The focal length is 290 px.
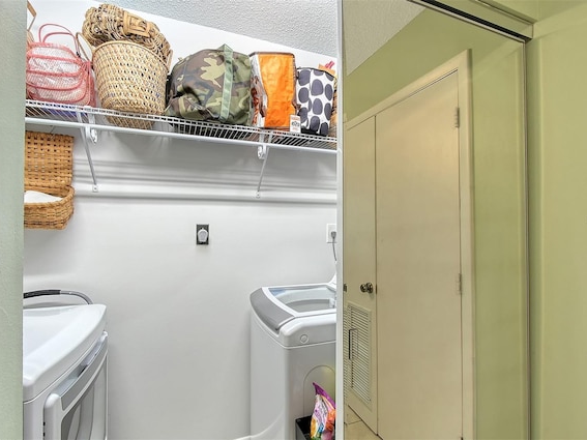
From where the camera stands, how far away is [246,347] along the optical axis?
1.79 meters

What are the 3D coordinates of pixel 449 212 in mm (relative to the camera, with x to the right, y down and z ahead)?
(585, -27, 1092)

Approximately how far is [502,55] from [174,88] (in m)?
1.28

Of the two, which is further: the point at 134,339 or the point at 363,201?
the point at 134,339

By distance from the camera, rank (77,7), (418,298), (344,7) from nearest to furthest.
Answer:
(344,7) < (418,298) < (77,7)

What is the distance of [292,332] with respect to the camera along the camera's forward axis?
1.22m

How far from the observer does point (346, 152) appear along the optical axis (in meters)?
1.12

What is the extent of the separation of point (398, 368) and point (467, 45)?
1.27 meters

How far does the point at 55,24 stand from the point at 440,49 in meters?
1.77

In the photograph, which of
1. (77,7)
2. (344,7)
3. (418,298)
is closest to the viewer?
(344,7)

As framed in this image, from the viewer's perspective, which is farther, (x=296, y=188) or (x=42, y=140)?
(x=296, y=188)

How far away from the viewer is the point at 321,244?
6.58 ft

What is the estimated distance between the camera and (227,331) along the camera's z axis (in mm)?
1750

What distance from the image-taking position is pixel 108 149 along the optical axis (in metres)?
1.52

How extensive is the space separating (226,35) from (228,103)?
0.70 m

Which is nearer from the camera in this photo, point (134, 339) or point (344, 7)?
point (344, 7)

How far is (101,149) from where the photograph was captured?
1.51 m

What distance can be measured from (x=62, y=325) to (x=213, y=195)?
0.92 metres

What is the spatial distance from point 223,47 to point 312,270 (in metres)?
1.39

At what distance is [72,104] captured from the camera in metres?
1.25

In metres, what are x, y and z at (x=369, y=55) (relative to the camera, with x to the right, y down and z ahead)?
(0.32, -0.70, 1.24)

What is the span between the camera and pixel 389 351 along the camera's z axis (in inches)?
50.0

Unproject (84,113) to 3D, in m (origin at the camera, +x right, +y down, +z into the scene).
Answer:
(-0.94, -0.48, 1.31)
